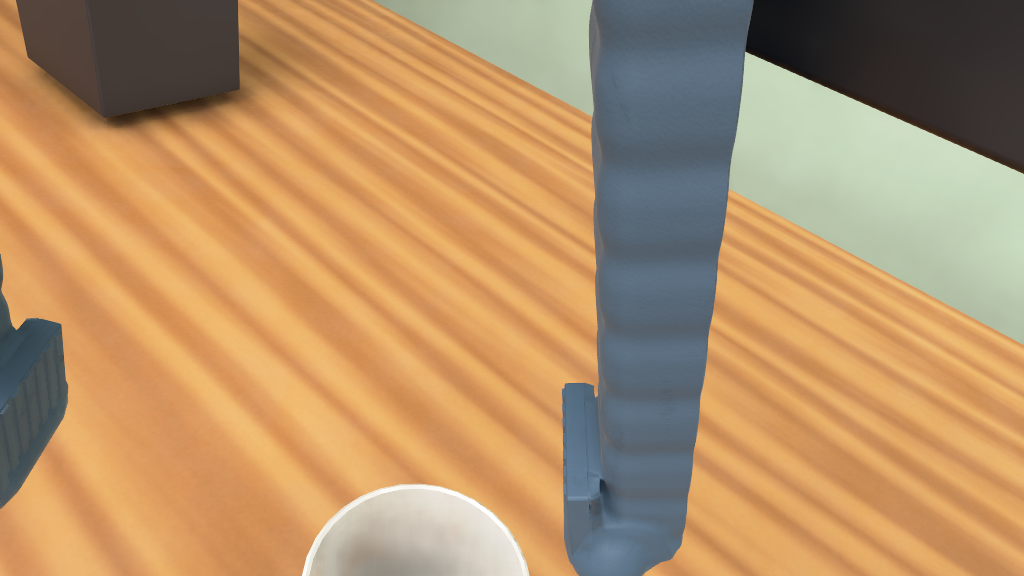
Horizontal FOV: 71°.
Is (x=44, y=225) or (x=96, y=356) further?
(x=44, y=225)

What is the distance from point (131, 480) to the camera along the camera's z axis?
1.197ft

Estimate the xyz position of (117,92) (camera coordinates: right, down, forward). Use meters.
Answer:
(-0.327, -0.162, 0.594)

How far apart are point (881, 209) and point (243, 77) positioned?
0.834m

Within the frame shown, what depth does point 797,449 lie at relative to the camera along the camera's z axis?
19.09 inches

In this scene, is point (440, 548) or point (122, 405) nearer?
point (440, 548)

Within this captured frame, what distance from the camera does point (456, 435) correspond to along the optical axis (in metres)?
0.432

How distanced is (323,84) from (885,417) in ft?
2.016

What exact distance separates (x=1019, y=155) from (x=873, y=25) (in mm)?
30

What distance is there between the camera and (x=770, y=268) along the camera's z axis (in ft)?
2.172

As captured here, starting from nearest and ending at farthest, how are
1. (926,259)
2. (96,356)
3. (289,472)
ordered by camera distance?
(289,472) < (96,356) < (926,259)

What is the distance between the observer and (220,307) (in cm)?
47.3

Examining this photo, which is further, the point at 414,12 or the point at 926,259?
the point at 414,12

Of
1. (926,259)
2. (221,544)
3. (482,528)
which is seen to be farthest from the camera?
(926,259)

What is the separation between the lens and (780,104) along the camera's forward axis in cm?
102.1

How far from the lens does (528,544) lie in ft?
1.263

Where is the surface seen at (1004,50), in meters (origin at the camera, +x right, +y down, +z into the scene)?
(0.072, -0.035, 0.105)

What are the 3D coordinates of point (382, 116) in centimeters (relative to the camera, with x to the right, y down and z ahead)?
(-13.2, -17.5, 73.3)

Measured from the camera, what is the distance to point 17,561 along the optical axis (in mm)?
323

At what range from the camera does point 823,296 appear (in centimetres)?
64.4

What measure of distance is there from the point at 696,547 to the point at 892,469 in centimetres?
17.8

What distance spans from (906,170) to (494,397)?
0.760m

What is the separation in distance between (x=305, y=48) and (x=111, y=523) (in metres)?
0.617
